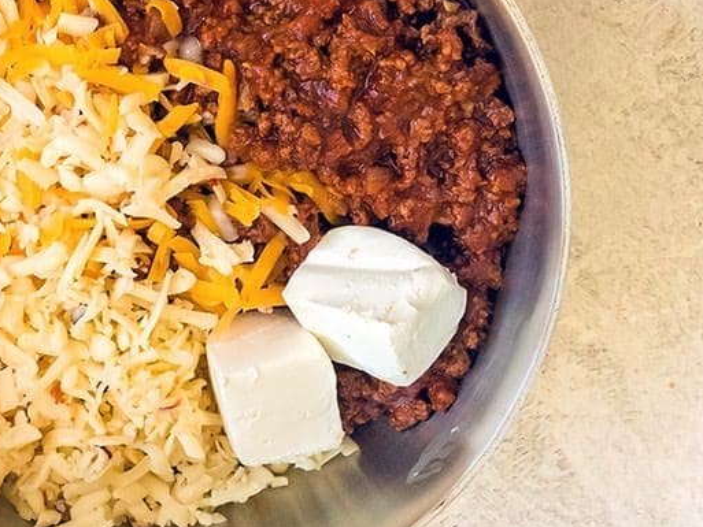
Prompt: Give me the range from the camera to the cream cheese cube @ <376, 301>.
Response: Maybe 464 millimeters.

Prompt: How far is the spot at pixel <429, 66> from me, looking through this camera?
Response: Maybe 476 millimeters.

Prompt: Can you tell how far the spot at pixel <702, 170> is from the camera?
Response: Close to 525 millimeters.

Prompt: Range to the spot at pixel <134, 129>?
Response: 469 millimeters.

